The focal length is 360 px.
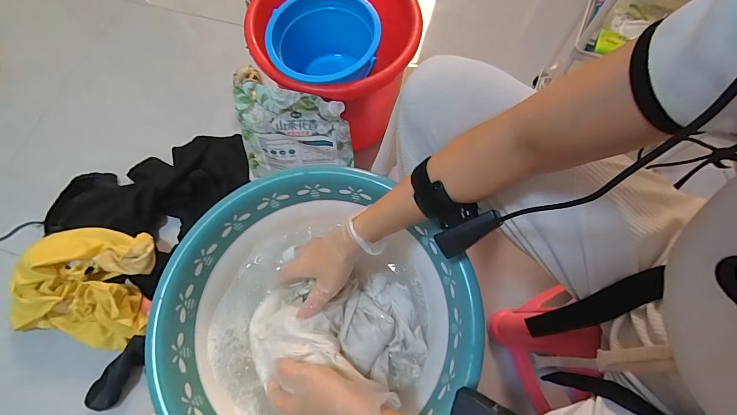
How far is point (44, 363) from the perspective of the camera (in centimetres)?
77.1

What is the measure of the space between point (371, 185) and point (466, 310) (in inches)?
7.58

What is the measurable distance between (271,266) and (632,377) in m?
0.454

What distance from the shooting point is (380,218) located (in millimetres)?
396

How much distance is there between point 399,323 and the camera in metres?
0.481

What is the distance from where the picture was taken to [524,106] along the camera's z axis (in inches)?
12.51

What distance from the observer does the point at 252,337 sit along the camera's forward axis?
466 millimetres

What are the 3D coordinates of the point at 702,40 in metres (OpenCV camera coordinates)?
(0.181, -0.090, 0.194)

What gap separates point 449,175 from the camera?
352mm

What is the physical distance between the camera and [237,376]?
0.457 metres

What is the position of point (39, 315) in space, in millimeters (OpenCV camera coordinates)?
(-669, 220, 729)

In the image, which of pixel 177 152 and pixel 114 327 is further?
pixel 177 152

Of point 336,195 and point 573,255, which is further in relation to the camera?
point 336,195

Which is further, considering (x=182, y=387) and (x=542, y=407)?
(x=542, y=407)

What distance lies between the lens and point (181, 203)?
0.835m

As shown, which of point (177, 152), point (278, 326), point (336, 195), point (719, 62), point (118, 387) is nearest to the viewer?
point (719, 62)

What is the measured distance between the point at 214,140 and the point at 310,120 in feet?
1.215

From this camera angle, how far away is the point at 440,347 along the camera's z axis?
46.1 centimetres

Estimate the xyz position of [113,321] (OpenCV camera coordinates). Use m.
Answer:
(-0.511, 0.229, 0.718)

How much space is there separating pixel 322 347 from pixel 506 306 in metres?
0.481

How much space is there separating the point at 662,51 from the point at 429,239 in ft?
0.964

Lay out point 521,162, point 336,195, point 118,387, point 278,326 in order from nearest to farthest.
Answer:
1. point 521,162
2. point 278,326
3. point 336,195
4. point 118,387

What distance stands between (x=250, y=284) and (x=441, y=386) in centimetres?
28.6
